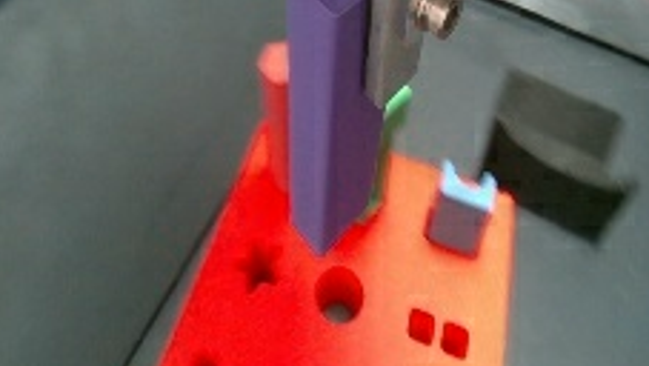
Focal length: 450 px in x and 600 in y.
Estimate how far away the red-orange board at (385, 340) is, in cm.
32.5
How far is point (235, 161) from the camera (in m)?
0.443
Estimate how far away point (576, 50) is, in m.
0.553
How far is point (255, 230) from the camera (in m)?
0.366
